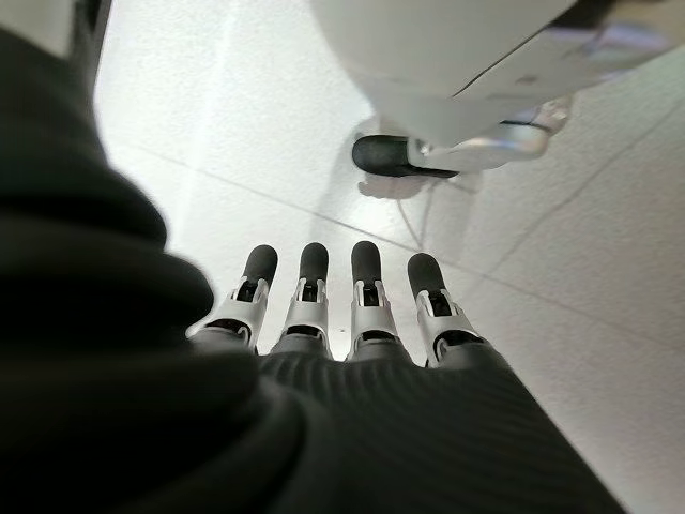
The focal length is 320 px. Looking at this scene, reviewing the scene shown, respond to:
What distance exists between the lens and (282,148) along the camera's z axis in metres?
0.359

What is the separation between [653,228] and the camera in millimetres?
309

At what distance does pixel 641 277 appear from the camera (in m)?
0.318

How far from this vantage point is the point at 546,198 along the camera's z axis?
32.4cm

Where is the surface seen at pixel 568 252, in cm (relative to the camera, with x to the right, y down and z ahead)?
(26.5, -0.8, 32.8)

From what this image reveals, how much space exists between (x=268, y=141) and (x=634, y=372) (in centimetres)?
47.0

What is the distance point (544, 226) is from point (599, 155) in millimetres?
82

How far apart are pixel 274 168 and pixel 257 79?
9.7cm

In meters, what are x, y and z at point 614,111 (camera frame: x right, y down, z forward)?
(0.286, -0.140, 0.294)

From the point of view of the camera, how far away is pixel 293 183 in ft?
1.191

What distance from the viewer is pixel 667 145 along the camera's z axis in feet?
0.952

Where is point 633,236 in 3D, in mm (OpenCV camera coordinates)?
(322, -23, 314)

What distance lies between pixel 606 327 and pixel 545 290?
73mm

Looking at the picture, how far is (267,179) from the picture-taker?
366 mm

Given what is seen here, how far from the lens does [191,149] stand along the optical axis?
0.372 m

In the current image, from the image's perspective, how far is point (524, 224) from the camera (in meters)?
0.331

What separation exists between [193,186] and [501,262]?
1.174 feet

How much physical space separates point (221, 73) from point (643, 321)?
1.725 ft
